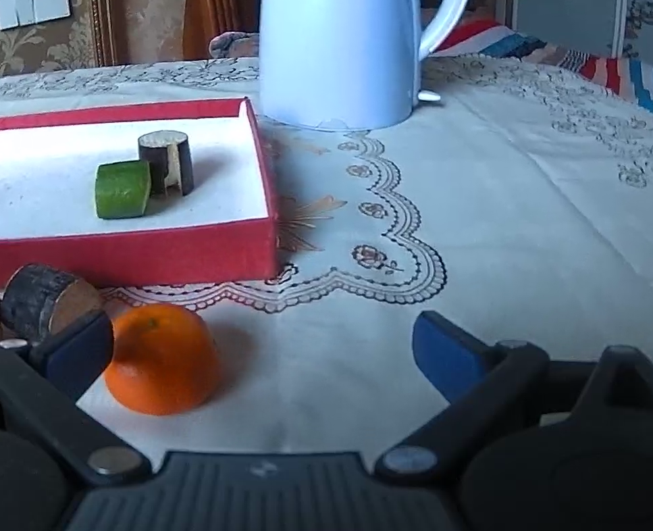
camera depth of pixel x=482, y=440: 7 centimetres.
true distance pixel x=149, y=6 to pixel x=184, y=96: 87 centimetres.
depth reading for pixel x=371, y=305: 23 centimetres.
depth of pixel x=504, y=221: 30 centimetres.
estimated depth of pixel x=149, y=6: 114 centimetres.
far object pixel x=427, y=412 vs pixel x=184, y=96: Pixel x=184, y=96.
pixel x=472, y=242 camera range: 28 centimetres.
